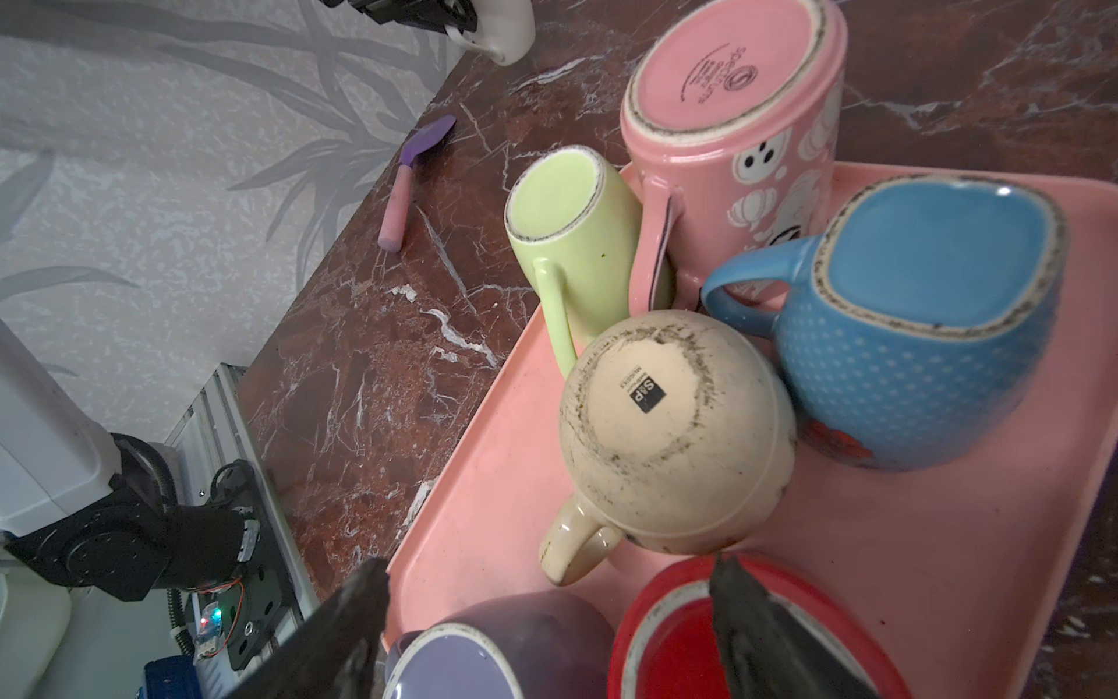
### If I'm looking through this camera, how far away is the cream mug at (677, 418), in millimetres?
143

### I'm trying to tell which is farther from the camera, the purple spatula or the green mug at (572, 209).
purple spatula

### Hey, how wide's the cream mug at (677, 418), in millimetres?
90

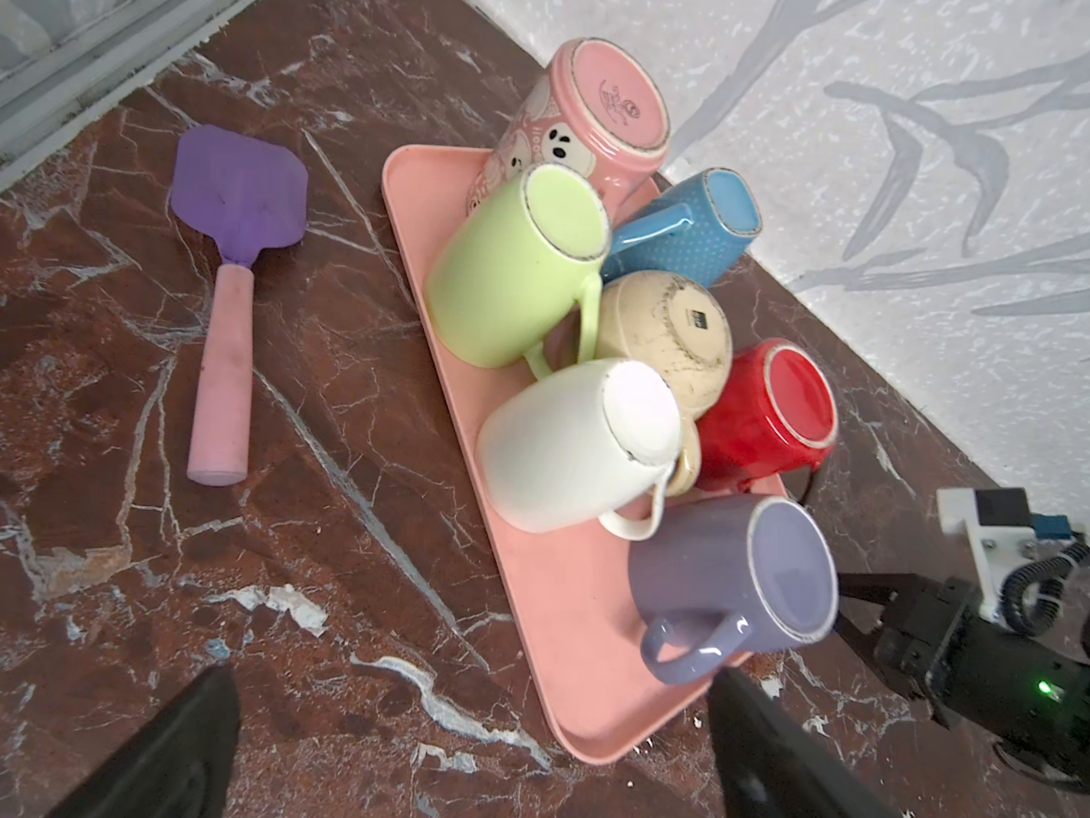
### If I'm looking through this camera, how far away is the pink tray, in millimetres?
322

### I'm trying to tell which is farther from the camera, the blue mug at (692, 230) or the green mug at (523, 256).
blue mug

